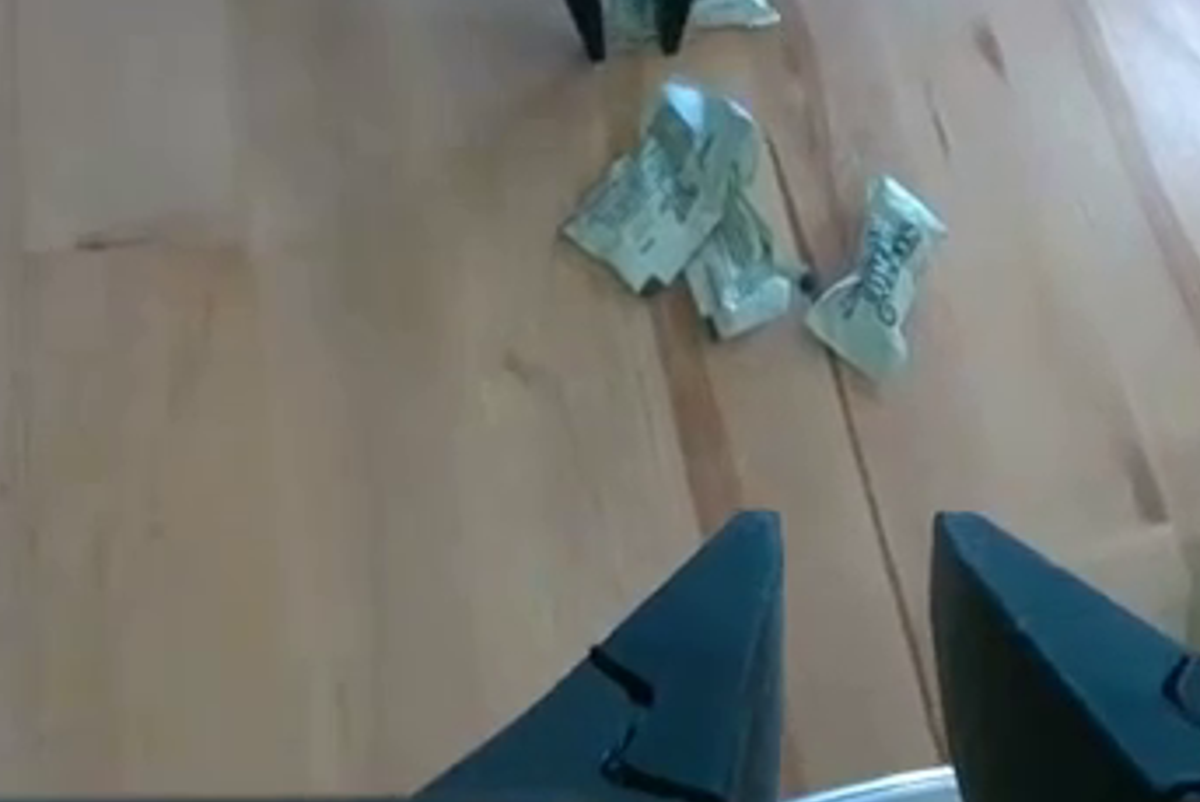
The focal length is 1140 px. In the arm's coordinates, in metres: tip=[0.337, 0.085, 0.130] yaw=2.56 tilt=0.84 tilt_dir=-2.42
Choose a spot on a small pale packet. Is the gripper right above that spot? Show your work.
Small pale packet: pixel (862, 309)
Spot straight below the gripper: (627, 756)
Offset right in the image: about 0.052 m
Offset up in the image: about 0.108 m
Image right, in the arm's axes = (cos(yaw), sin(yaw)) = (cos(2.56), sin(2.56)) = (-0.836, 0.549)
Image up, in the arm's axes = (-sin(yaw), cos(yaw)) = (-0.549, -0.836)
Move = offset right * image right + offset up * image up = 0.052 * (-0.836, 0.549) + 0.108 * (-0.549, -0.836) = (-0.103, -0.062) m
Target = tip + move = (0.337, 0.085) + (-0.103, -0.062) = (0.234, 0.023) m
Length of the move = sqrt((-0.103)^2 + (-0.062)^2) = 0.120 m
Lined up (within 0.02 m)? 0.120 >= 0.02, so no
